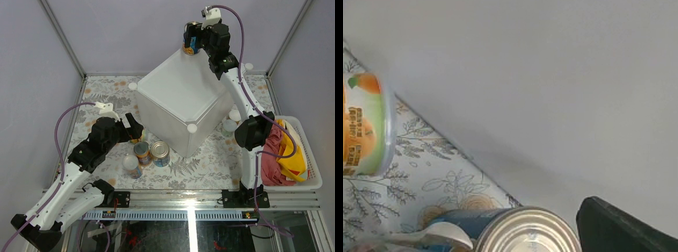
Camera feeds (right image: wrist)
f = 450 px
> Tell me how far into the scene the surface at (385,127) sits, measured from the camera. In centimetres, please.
About 28.7 cm
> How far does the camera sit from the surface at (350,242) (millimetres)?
About 330 mm
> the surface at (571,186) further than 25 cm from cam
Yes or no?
Yes
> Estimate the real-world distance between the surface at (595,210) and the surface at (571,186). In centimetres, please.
About 19.7 cm
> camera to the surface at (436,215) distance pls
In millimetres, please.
About 371 mm
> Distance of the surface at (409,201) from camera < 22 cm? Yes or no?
No
